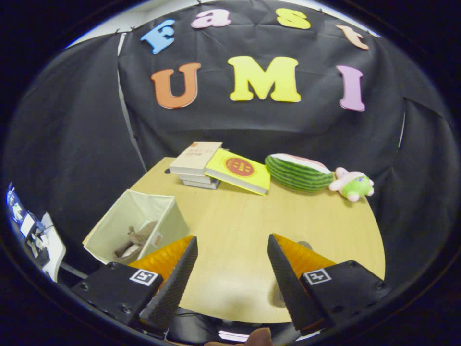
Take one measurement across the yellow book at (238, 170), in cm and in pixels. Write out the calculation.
Physical span ≈ 28.1 cm
Edges: (209, 160), (269, 182)
Apparent span = √((269 - 209)² + (182 - 160)²) = 64 px
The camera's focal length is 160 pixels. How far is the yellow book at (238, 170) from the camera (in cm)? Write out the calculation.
Depth = focal length × physical span / apparent span = 160 × 28.1 / 64 = 70.2 cm
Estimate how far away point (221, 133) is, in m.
0.906
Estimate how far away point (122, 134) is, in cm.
92.2
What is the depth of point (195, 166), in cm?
64.5
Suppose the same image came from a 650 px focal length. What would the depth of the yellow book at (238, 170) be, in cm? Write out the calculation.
Depth = focal length × physical span / apparent span = 650 × 28.1 / 64 = 285.4 cm
